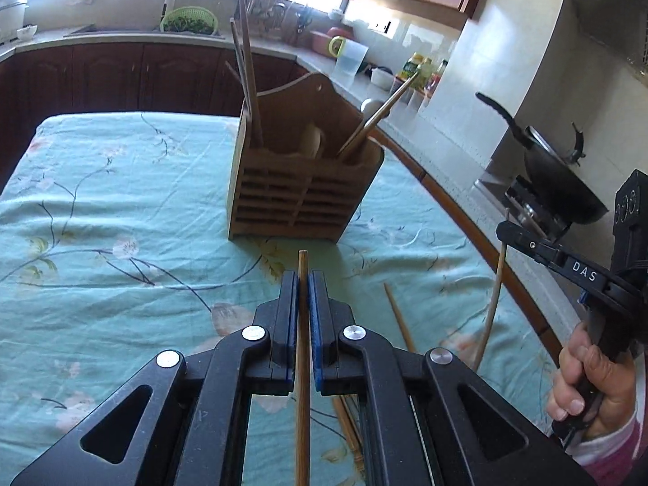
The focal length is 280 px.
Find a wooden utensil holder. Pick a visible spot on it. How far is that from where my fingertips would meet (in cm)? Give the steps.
Where the fingertips would meet: at (302, 280), depth ≈ 13.1 cm
Wooden utensil holder: at (284, 193), depth ≈ 30.5 cm
Ahead = object depth - fingertip depth = 30.5 - 13.1 = 17.4 cm
Right of the fingertips ≈ -1.9 cm
Down from the fingertips ≈ -5.1 cm
Distance = √(ahead² + right² + down²) = √(17.4² + (-1.9)² + (-5.1)²) = 18.2 cm
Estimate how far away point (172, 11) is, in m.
1.135
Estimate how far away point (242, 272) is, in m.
0.300
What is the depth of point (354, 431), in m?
0.193
